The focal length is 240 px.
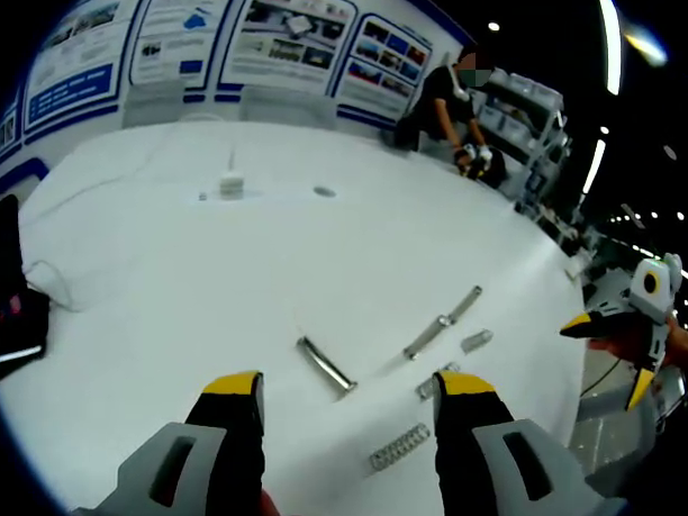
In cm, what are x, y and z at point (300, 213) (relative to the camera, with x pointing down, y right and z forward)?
(-6.6, -6.3, 34.2)

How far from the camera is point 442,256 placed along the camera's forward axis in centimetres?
38.2

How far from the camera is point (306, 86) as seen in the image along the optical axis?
1625 mm

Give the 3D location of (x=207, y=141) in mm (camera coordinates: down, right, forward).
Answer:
(-298, -345, 480)

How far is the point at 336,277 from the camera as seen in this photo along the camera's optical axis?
26.6 cm

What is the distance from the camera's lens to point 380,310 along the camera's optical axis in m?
0.247

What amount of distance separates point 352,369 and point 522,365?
0.837ft

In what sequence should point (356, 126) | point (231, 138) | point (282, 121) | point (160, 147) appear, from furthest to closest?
point (356, 126) → point (282, 121) → point (231, 138) → point (160, 147)

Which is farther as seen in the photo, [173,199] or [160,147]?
[160,147]

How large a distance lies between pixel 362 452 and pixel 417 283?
0.219 meters

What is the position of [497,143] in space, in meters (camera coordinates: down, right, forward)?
(-1.287, 1.702, 2.027)

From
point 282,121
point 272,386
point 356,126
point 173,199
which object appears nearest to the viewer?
point 272,386

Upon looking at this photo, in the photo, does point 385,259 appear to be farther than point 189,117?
No

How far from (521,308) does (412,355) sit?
298 millimetres

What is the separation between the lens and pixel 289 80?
1.522 meters

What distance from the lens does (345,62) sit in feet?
5.201

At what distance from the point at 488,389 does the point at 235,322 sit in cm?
18.7

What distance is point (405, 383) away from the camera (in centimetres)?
18.7

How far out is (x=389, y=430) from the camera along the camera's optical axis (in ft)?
0.491

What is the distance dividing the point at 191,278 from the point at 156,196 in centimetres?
18.7

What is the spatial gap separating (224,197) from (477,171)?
4.952 ft

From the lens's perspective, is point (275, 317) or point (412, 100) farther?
point (412, 100)

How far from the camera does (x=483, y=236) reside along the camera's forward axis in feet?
1.792
